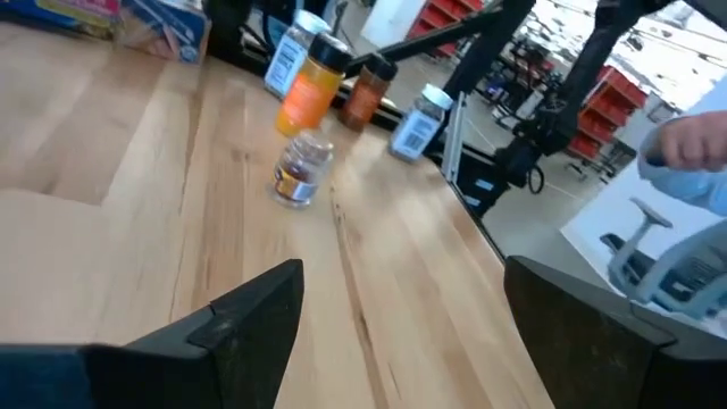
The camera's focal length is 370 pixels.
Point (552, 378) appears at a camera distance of 8.2 centimeters.
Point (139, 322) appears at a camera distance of 18.2 centimeters.
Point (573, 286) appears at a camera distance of 8.0 centimeters.
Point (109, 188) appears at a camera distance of 23.6 centimeters.
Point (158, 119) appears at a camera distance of 31.7 centimeters.
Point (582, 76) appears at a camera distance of 66.1 centimeters.
